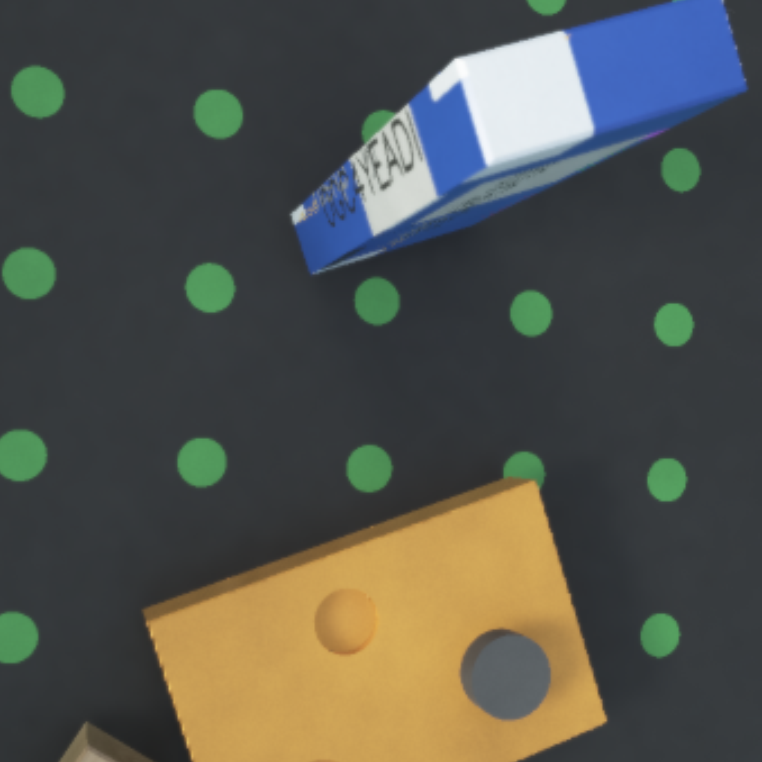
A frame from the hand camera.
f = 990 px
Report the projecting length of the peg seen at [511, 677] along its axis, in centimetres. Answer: Roughly 0.8cm.
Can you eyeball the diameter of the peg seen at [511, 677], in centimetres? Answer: Roughly 2.2cm.
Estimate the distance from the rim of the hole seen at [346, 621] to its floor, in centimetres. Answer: Roughly 0.3cm.
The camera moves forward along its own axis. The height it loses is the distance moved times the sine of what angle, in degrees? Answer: Roughly 72 degrees.
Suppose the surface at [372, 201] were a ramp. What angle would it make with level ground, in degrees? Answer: Roughly 90 degrees.
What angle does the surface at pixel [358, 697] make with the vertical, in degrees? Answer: Roughly 90 degrees.
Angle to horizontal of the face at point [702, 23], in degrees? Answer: Roughly 0 degrees.
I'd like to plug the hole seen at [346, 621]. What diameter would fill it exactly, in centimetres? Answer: Roughly 1.7cm.
